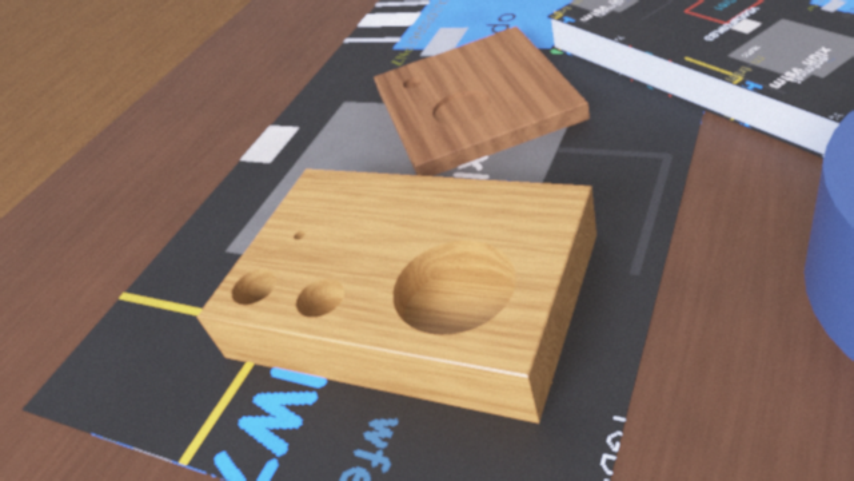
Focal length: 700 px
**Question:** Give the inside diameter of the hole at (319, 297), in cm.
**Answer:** 1.9

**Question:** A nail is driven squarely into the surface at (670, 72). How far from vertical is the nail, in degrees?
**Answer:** 89

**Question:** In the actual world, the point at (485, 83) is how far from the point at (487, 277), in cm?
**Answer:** 14.1

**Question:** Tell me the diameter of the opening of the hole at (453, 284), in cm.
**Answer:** 4.4

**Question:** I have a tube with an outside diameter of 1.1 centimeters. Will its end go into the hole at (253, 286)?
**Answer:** yep

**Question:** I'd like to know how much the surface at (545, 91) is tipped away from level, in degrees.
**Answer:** 0

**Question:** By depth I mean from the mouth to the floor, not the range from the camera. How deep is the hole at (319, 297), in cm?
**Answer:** 1.1

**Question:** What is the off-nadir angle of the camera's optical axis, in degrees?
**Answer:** 48

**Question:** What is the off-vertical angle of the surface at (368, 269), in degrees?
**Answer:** 90

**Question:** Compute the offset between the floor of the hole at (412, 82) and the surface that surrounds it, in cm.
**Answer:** 0.3

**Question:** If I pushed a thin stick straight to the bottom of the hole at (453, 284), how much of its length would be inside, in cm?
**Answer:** 1.5

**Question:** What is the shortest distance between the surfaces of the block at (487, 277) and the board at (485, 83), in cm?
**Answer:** 2.6

